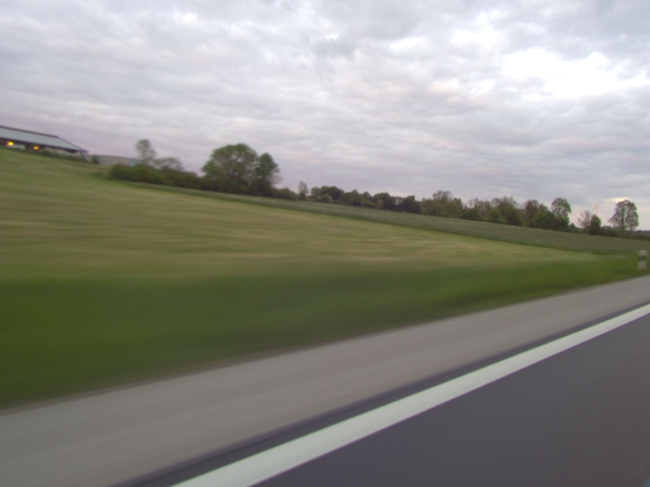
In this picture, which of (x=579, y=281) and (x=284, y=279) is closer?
(x=284, y=279)

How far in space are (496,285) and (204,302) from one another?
6874mm

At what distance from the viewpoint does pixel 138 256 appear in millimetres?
12919

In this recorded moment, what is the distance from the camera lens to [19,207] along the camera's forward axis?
22994 mm

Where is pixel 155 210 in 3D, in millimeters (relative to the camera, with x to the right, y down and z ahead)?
(-12965, -2441, 33915)

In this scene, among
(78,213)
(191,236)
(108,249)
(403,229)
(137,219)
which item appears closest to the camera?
(108,249)

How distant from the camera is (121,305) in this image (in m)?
6.92

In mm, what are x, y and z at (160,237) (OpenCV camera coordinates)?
(-6665, -259, 18014)

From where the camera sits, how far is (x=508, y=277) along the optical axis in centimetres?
1162

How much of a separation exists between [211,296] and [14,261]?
206 inches

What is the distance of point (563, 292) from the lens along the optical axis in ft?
38.6

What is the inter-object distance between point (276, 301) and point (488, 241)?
35.2 m

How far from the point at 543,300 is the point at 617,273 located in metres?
8.39

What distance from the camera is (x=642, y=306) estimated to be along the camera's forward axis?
9545 mm

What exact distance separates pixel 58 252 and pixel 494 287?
11.4m

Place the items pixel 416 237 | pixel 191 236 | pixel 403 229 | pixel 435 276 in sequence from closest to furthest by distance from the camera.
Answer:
1. pixel 435 276
2. pixel 191 236
3. pixel 416 237
4. pixel 403 229

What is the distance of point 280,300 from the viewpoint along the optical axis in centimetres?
775

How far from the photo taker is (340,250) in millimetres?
20993

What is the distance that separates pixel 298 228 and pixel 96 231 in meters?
15.9

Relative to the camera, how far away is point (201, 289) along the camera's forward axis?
8445mm

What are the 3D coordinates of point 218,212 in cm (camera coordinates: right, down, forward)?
(-943, -264, 3917)

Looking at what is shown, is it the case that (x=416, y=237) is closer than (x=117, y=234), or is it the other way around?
(x=117, y=234)

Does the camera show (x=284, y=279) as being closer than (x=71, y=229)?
Yes
